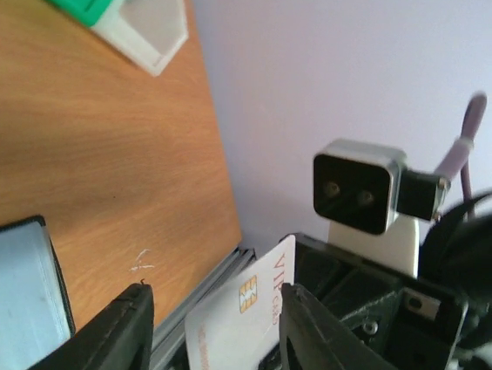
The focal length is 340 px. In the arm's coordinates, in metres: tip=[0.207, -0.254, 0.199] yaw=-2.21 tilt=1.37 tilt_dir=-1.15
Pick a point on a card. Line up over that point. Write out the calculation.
Card: at (232, 325)
Going straight down, the gripper lands at: (203, 303)
Offset right in the picture ≈ 0.020 m
Offset up in the picture ≈ -0.003 m
Picture right, in the arm's axes = (cos(yaw), sin(yaw)) = (cos(-2.21), sin(-2.21)) = (-0.597, -0.803)
Picture up, in the arm's axes = (-sin(yaw), cos(yaw)) = (0.803, -0.597)
Move = offset right × picture right + offset up × picture up = 0.020 × (-0.597, -0.803) + (-0.003) × (0.803, -0.597) = (-0.014, -0.014) m
Goal = tip + move = (0.207, -0.254) + (-0.014, -0.014) = (0.193, -0.268) m
Distance to move = √((-0.014)² + (-0.014)²) = 0.01980 m
Lined up before moving (within 0.02 m)? 0.01980 < 0.02, so yes
